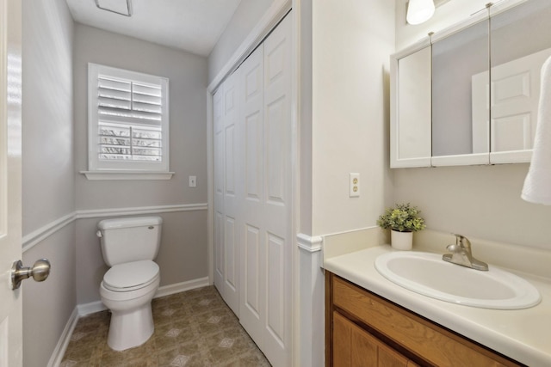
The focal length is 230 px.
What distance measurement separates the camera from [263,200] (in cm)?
146

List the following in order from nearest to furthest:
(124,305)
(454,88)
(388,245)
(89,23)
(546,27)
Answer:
(546,27) < (454,88) < (388,245) < (124,305) < (89,23)

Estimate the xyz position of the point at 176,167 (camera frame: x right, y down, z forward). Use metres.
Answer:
(-0.97, -0.16, 2.29)

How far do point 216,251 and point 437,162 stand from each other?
1992mm

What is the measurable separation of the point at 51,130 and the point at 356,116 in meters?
1.76

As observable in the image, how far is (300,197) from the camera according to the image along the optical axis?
3.58ft

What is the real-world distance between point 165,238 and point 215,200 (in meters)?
0.59

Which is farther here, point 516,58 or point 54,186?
point 54,186

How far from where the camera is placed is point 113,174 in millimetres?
2006

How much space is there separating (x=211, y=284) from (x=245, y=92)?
1.94 m

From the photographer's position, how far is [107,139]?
6.54 feet

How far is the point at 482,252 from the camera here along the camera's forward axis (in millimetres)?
980

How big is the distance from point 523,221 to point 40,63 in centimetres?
236

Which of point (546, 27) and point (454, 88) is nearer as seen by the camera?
point (546, 27)

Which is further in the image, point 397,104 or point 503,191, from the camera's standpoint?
point 397,104

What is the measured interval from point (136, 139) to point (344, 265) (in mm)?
2042

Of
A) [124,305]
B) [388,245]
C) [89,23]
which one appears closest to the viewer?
[388,245]

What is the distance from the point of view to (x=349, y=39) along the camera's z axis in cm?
112

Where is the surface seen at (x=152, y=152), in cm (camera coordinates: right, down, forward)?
(-114, -29, 217)

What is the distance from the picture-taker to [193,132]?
93.0 inches

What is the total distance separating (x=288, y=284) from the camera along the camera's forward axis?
4.03 ft

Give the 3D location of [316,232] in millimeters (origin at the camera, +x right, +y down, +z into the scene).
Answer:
(181, 217, 1030)

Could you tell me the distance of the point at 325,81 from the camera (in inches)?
41.0
